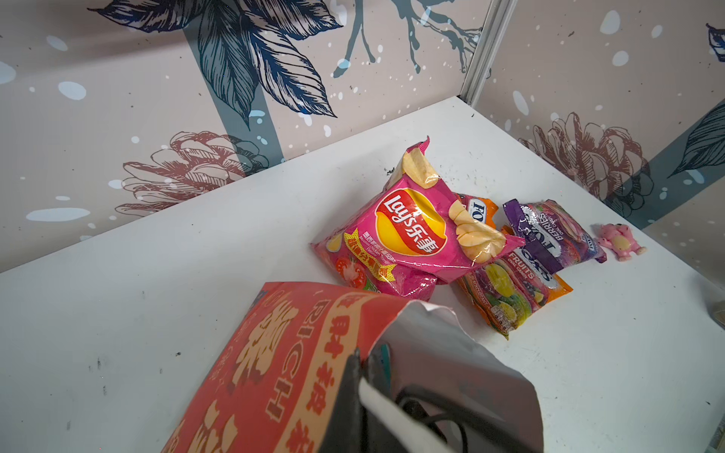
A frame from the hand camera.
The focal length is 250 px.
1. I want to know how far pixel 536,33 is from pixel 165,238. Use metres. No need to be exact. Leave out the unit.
0.85
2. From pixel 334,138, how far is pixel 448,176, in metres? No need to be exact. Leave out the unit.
0.28
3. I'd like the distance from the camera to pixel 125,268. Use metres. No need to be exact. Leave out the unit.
0.41
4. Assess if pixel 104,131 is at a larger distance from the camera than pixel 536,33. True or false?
false
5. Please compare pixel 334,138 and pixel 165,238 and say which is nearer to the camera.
pixel 165,238
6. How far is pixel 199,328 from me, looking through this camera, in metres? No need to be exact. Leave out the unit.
0.36
